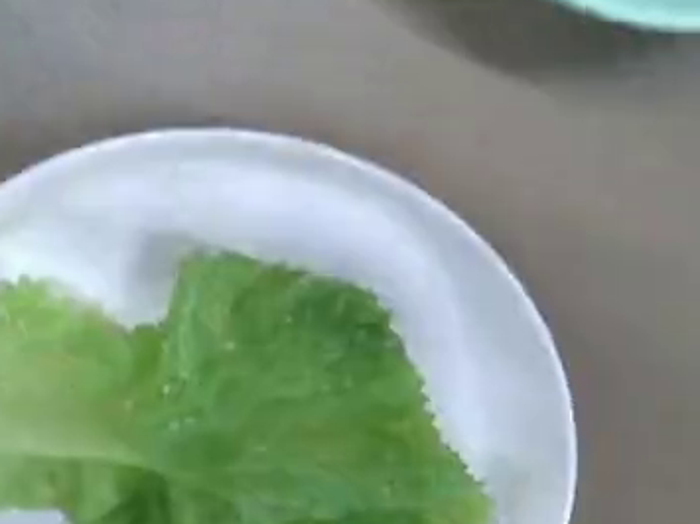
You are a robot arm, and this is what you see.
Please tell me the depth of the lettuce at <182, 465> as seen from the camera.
Around 7.1 in
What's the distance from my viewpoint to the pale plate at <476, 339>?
Around 7.8 in
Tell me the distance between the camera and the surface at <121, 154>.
Around 6.7 in
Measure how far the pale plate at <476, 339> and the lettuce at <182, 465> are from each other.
Around 3.2 in
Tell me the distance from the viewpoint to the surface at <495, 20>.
Around 7.5 in
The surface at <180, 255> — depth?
Around 7.3 in
